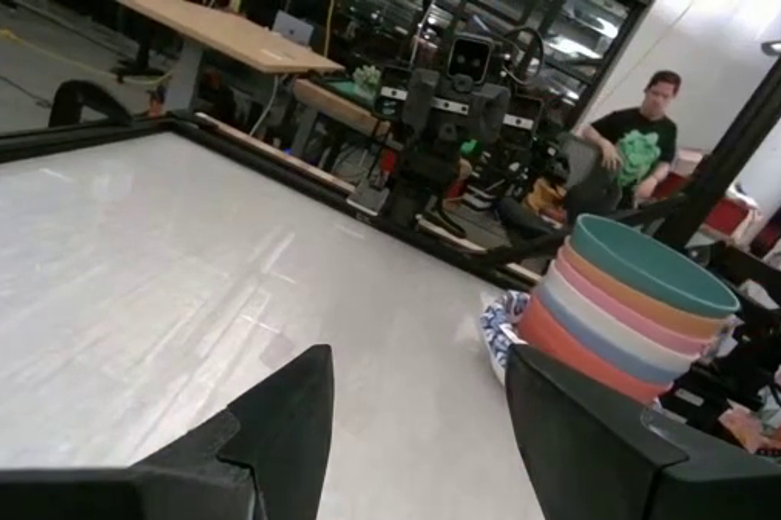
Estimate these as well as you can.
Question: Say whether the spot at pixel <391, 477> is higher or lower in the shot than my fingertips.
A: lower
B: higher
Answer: A

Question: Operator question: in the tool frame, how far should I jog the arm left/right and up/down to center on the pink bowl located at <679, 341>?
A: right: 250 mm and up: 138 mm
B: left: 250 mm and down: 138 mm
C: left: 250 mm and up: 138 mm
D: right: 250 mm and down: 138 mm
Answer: D

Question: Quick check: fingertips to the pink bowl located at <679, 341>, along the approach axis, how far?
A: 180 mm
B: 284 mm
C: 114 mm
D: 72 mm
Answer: B

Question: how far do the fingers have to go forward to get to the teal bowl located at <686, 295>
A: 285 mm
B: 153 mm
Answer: A

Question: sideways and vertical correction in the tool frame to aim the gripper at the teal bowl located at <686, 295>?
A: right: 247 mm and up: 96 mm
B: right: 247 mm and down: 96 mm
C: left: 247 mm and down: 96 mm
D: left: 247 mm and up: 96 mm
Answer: B

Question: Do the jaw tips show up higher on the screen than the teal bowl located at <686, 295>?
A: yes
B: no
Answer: B

